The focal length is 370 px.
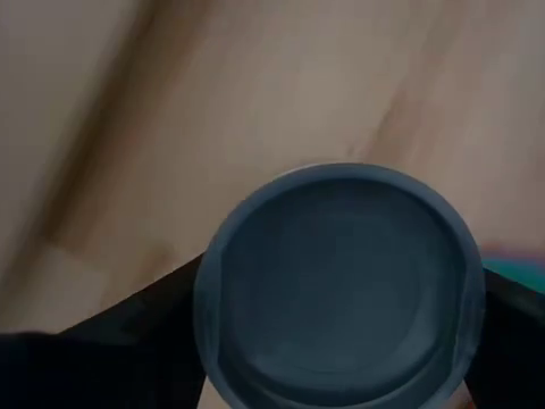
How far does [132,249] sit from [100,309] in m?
0.04

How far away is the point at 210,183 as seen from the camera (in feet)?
0.66

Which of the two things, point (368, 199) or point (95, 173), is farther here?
point (95, 173)

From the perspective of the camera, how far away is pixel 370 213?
0.08 metres

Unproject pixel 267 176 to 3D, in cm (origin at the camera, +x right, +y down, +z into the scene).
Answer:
(-0.2, -1.5, 20.2)

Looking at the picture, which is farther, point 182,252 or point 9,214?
point 182,252

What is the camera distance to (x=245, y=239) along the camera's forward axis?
8.1 centimetres

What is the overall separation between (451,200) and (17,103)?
216mm

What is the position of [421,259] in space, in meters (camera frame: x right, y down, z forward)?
(0.033, 0.012, 0.078)

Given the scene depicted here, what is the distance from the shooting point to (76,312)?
195 millimetres

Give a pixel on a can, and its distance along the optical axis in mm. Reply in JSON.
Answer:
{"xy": [336, 283], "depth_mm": 80}

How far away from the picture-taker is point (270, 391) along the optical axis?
8.1 centimetres

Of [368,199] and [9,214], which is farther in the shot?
[9,214]

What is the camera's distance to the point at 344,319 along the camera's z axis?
0.08 metres

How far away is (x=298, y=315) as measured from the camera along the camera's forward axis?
0.266ft

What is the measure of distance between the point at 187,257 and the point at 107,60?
0.10m

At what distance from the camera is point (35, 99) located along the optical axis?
0.15 meters
